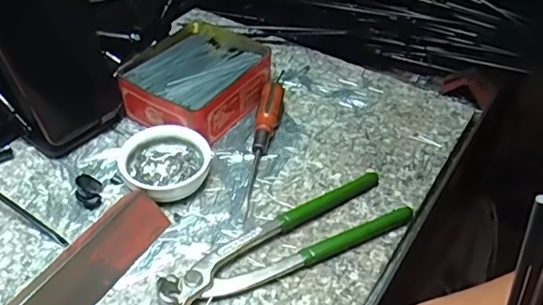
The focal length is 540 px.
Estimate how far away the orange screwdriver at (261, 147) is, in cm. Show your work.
Edges: (282, 73), (243, 221)
Actual size parallel to the image plane ≈ 13.1 cm
Size in the image = √((282 − 243)² + (221 − 73)²) = 153 px
Distance from the camera = focal length × actual size / size in the image = 540 × 13.1 / 153 = 46.2 cm
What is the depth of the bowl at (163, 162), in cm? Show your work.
Edges: (117, 164), (211, 164)
Actual size parallel to the image plane ≈ 7.7 cm
Size in the image = 211 − 117 = 94 px
Distance from the camera = focal length × actual size / size in the image = 540 × 7.7 / 94 = 44.2 cm
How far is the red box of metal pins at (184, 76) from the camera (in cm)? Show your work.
Edges: (117, 77), (269, 77)
Actual size parallel to the image plane ≈ 14.4 cm
Size in the image = 269 − 117 = 152 px
Distance from the camera = focal length × actual size / size in the image = 540 × 14.4 / 152 = 51.2 cm
